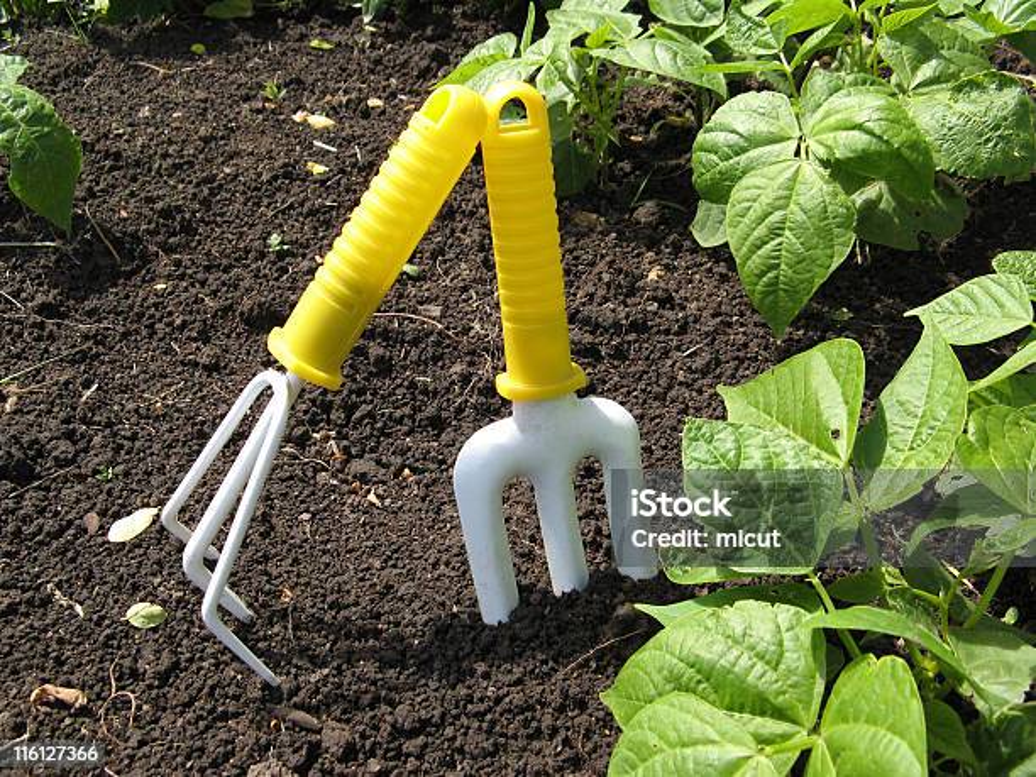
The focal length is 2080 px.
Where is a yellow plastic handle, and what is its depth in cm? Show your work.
Pixel: (527, 251)
Opposite edges: (510, 82), (540, 396)
Apparent size = √((540 - 510)² + (396 - 82)²) = 315 px
Physical size ≈ 12.6 cm
Depth = focal length · physical size / apparent size = 2080 · 12.6 / 315 = 83.2 cm
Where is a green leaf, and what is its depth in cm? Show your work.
Pixel: (732, 667)
Opposite edges: (618, 674), (823, 666)
Apparent size = √((823 - 618)² + (674 - 666)²) = 205 px
Physical size ≈ 7.4 cm
Depth = focal length · physical size / apparent size = 2080 · 7.4 / 205 = 75.1 cm
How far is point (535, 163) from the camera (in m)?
0.814
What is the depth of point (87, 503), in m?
0.985
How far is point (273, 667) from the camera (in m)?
0.892
